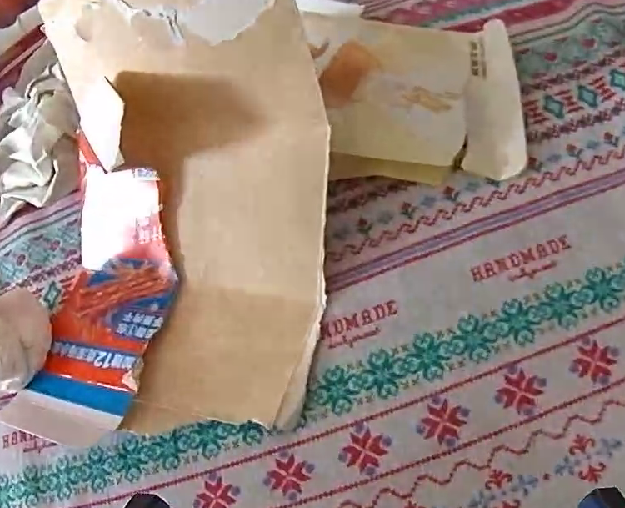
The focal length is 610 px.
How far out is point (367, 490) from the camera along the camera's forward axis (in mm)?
198

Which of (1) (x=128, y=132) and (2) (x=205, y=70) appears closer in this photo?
(2) (x=205, y=70)

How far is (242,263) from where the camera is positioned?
25.3 centimetres

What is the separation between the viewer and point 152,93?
240 millimetres

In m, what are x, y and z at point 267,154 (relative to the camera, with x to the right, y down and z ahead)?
(-0.018, -0.039, 0.241)

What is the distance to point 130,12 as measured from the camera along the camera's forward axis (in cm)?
21.5

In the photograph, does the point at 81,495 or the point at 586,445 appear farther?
the point at 81,495

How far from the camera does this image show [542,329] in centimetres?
20.8

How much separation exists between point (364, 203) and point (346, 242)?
2.0 centimetres

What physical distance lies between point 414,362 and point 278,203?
0.263 feet

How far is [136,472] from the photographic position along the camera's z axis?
225 mm

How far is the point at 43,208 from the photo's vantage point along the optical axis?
0.319m

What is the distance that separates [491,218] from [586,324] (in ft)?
0.191

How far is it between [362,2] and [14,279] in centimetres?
24.0

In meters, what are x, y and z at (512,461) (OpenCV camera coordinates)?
(0.065, 0.067, 0.188)

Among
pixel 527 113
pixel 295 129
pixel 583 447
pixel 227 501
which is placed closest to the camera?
pixel 583 447

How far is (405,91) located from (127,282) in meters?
0.149

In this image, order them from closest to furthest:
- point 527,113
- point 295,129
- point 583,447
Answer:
point 583,447 < point 295,129 < point 527,113

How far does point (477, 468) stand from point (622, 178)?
0.435 ft

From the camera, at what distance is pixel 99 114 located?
0.238m

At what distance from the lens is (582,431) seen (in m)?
0.185

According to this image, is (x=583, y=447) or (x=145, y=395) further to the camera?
(x=145, y=395)

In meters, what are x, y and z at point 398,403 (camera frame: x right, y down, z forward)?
(0.030, 0.052, 0.211)
